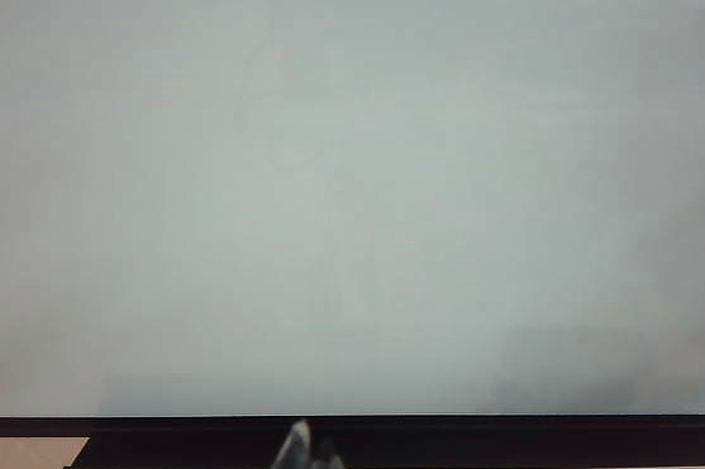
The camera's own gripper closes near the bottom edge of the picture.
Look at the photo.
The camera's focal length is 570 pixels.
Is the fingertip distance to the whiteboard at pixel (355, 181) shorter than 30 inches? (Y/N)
Y
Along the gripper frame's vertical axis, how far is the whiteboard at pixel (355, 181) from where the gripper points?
3.5 inches down
